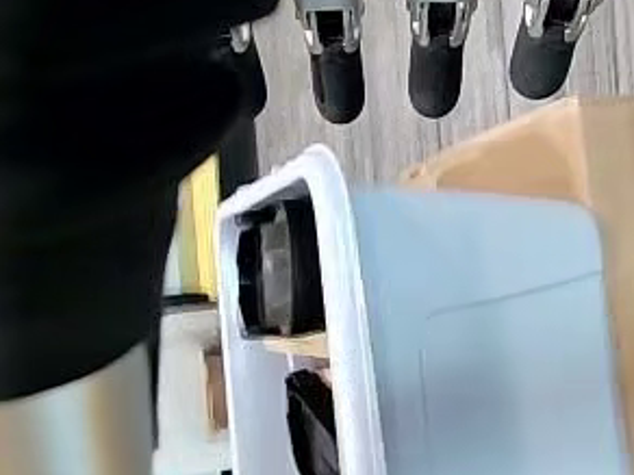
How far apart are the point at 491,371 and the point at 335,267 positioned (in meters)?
0.128

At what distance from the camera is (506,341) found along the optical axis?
435mm

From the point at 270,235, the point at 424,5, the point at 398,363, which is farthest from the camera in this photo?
the point at 270,235

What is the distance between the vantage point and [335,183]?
39.4cm

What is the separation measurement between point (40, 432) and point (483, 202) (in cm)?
39.4

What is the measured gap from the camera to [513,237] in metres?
0.442

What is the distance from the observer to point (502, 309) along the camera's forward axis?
43.5cm

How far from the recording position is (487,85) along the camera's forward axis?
0.842 meters

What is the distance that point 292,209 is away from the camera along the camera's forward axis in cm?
53.3

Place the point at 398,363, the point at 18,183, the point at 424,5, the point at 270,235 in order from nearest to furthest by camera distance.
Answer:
the point at 18,183 → the point at 424,5 → the point at 398,363 → the point at 270,235

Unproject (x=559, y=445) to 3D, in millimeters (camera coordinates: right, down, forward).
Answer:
(162, 140, 449)

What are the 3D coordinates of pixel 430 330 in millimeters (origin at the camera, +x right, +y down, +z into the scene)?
(69, 57, 411)

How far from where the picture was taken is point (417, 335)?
1.334 ft

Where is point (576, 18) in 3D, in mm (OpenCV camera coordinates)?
(56, -47, 142)

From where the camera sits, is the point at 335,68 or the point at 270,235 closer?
the point at 335,68

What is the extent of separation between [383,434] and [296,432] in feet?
0.720

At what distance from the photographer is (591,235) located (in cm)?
47.1

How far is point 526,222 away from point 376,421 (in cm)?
16.6

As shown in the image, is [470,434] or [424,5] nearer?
[424,5]

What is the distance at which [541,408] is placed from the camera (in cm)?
44.4

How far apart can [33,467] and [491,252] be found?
393 millimetres

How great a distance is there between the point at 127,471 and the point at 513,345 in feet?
1.298

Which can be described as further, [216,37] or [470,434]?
[470,434]
